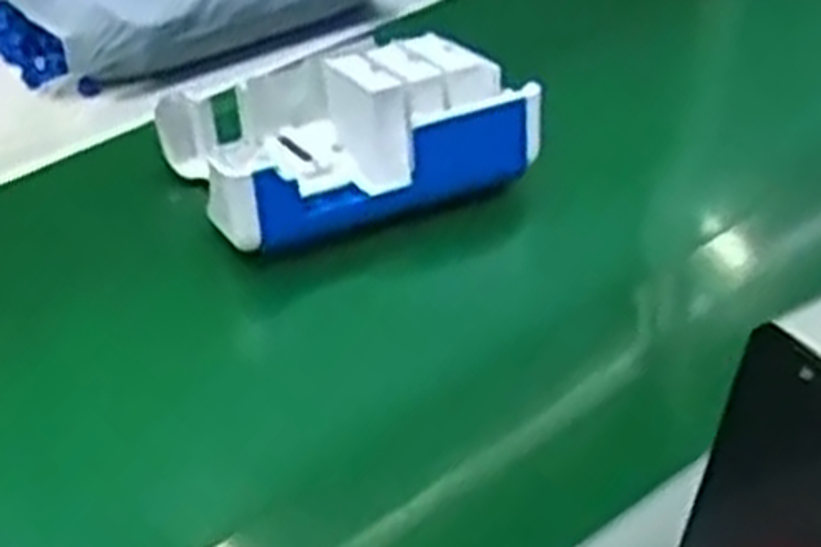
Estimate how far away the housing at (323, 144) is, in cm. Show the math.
Edges: (183, 178), (539, 85)
Physical size ≈ 20.8 cm
Size in pixels = √((539 - 183)² + (178 - 85)²) = 368 px
Focal length ≈ 1230 px
Distance = focal length · physical size / size in pixels = 1230 · 20.8 / 368 = 69.5 cm
